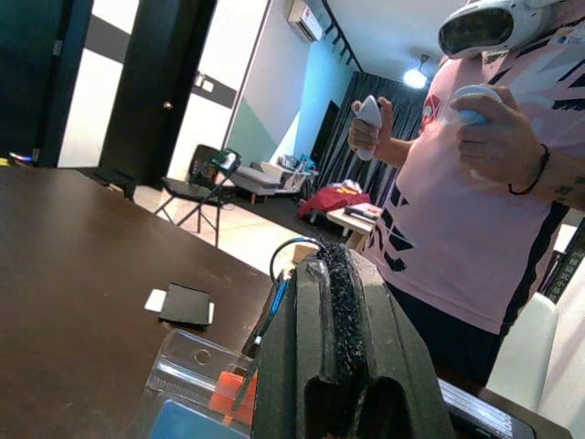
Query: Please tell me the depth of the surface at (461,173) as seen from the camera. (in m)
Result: 0.595
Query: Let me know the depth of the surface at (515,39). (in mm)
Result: 582
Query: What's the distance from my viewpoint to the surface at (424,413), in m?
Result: 0.063
